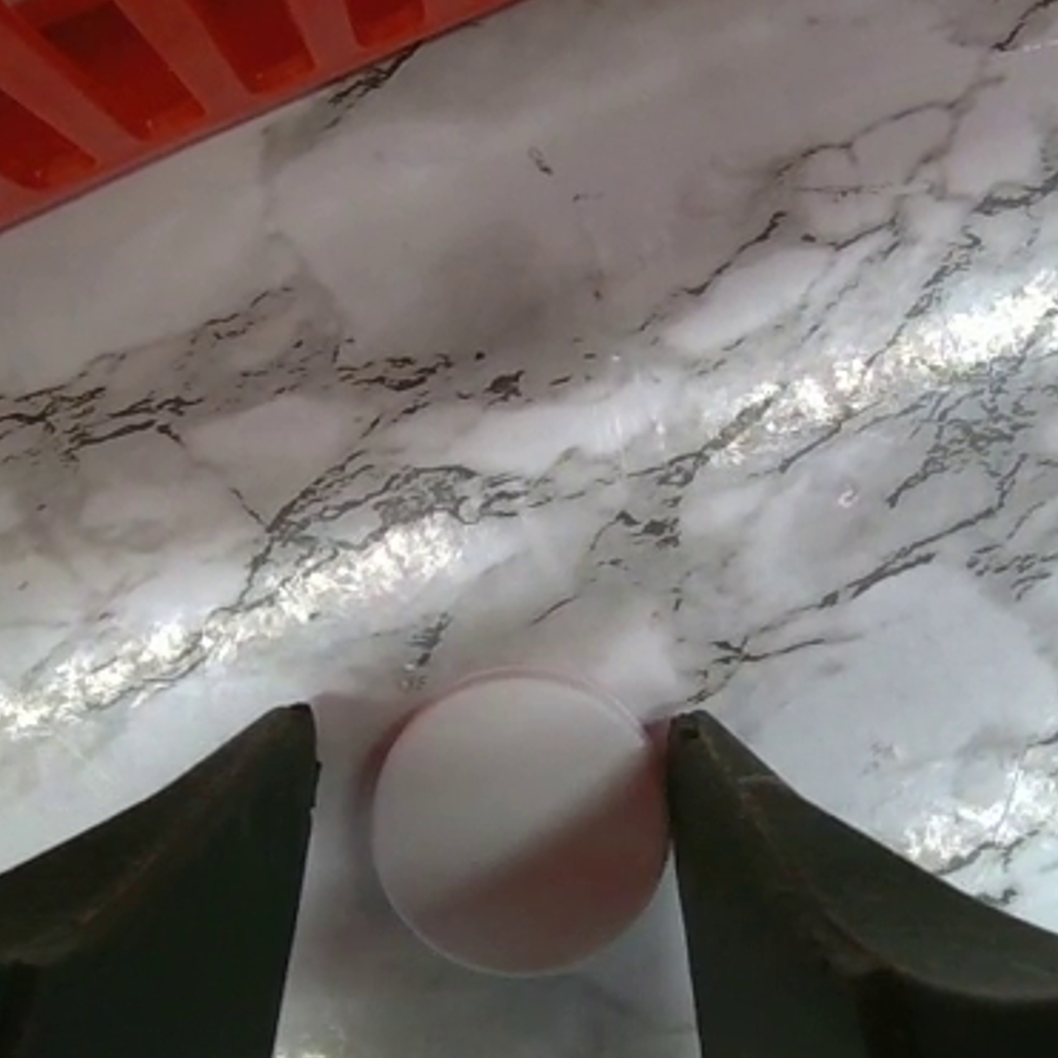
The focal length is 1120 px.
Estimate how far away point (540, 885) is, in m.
0.14
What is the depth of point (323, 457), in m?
0.15
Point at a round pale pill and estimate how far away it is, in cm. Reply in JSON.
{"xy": [517, 822], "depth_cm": 14.4}
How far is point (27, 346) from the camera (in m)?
0.15
